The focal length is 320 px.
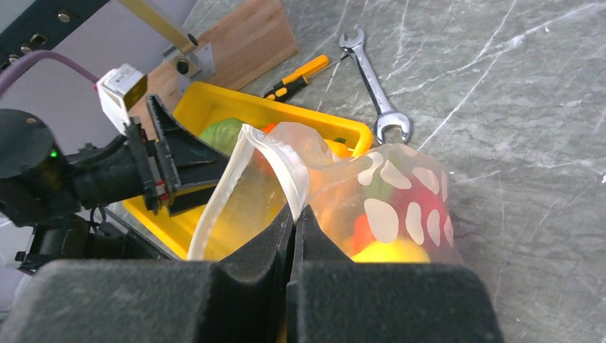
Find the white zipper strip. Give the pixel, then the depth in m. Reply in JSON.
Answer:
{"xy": [282, 166], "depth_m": 0.139}

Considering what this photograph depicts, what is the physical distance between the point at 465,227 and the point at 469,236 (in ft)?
0.03

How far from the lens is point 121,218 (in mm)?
615

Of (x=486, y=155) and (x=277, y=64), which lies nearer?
(x=486, y=155)

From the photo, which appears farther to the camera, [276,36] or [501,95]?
[276,36]

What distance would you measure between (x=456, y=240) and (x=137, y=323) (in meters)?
0.34

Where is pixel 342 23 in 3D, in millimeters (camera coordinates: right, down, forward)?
(67, -247, 519)

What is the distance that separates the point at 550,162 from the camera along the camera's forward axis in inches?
12.01

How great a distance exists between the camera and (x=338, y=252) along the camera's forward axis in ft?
0.28

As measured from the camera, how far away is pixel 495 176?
1.066ft

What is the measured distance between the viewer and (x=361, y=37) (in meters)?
0.48

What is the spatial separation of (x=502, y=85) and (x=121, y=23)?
2.598ft

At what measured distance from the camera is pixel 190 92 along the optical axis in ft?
1.84

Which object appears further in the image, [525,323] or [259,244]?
[525,323]

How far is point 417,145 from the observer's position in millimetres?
379

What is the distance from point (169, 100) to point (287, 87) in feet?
1.01

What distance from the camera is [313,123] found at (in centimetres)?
40.7

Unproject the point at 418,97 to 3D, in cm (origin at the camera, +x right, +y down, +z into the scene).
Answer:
(15.0, -9.6, 40.3)
